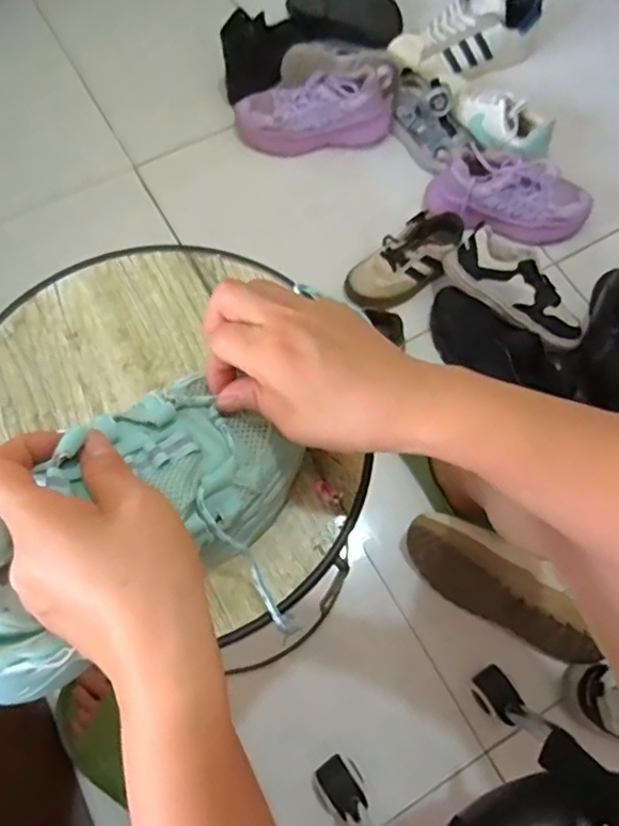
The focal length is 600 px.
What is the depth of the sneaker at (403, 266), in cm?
90.3
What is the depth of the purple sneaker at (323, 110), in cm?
96.9
